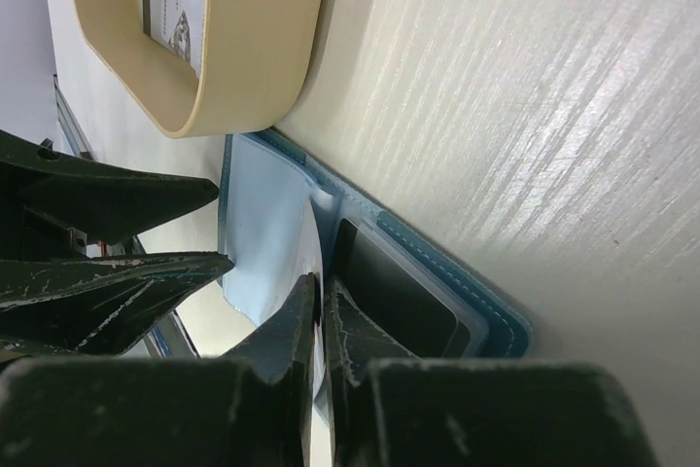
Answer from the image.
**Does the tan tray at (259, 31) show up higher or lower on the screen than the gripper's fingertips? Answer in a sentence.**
The tan tray at (259, 31) is higher in the picture.

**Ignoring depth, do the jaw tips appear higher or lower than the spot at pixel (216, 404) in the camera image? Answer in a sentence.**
The jaw tips are higher in the camera image.

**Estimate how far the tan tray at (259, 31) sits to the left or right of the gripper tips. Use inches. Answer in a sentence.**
To be in line with the tan tray at (259, 31), the fingertips should slide 0.7 inches to the left.

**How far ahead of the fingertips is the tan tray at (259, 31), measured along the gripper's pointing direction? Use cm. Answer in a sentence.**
The axial distance from the jaws to the tan tray at (259, 31) is 4.3 centimetres.

